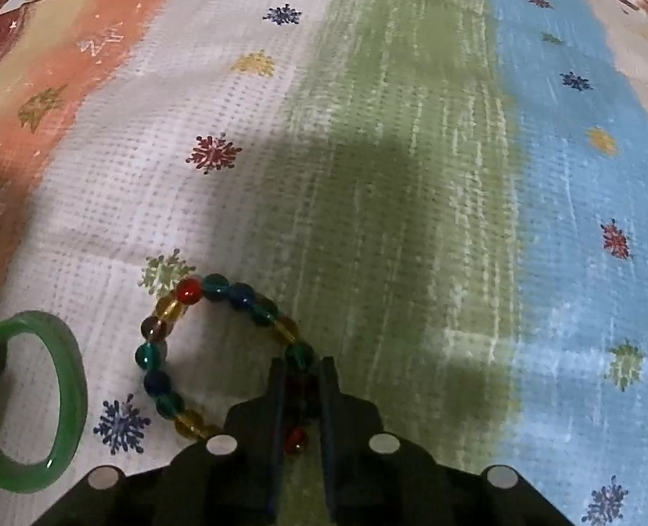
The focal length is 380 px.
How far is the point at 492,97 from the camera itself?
0.17m

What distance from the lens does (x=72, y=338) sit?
122 mm

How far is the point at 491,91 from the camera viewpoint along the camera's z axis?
0.17 m

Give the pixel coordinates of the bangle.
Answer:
(71, 375)

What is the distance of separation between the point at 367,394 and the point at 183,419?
6.0 cm

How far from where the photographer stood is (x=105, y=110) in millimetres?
168

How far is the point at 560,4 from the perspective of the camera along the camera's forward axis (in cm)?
23.4

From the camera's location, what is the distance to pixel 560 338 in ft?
0.41

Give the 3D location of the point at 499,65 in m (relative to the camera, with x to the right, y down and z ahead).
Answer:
(0.105, -0.117, 0.186)

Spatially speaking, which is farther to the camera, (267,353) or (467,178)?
(467,178)

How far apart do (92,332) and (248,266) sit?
6.6 cm

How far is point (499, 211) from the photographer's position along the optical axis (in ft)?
0.48

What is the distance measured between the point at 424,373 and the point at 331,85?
13.7cm

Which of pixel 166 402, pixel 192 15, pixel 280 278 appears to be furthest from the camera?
pixel 192 15

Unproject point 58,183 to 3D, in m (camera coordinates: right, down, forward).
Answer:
(-0.128, -0.041, 0.150)

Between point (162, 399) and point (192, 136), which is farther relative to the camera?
point (192, 136)

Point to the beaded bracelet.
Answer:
[155,340]

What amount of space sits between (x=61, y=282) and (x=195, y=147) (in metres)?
0.08

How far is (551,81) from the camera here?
7.23 inches
